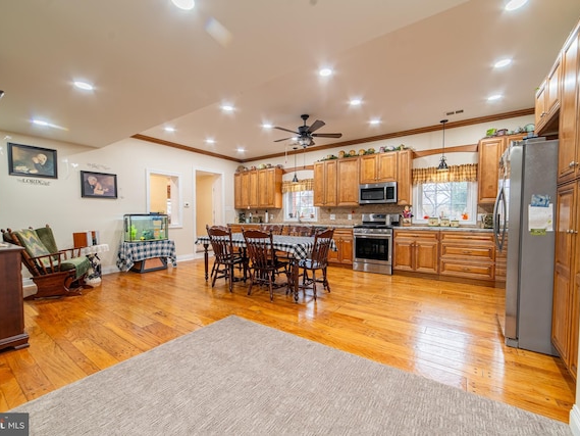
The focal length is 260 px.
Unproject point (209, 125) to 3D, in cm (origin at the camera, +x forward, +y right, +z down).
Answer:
(460, -146, -167)

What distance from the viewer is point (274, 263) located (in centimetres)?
364

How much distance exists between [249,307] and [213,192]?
4.77 m

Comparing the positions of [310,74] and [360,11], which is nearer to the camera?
[360,11]

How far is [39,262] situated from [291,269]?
133 inches

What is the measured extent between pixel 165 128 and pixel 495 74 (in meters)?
5.02

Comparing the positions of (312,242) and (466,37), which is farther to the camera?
(312,242)

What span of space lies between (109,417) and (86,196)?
4.44 m

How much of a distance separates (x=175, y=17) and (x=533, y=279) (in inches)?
130

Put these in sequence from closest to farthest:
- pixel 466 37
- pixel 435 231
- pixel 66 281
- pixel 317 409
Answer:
pixel 317 409 < pixel 466 37 < pixel 66 281 < pixel 435 231

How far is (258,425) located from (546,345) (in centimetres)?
237

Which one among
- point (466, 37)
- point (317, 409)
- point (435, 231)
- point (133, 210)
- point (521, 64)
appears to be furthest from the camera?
point (133, 210)

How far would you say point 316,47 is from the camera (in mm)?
1981

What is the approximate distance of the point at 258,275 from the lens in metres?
4.18

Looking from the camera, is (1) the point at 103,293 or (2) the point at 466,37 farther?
(1) the point at 103,293

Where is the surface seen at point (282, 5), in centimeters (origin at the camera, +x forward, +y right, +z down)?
(156, -5, -129)

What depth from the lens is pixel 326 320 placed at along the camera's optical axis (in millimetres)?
2771

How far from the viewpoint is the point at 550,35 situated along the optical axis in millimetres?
2327

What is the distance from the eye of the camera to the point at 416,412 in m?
1.49

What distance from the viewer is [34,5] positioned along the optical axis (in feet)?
5.09

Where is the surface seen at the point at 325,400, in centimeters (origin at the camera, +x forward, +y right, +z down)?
(157, 22, 111)

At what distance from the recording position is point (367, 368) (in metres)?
1.91

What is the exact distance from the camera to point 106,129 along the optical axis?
3.71m
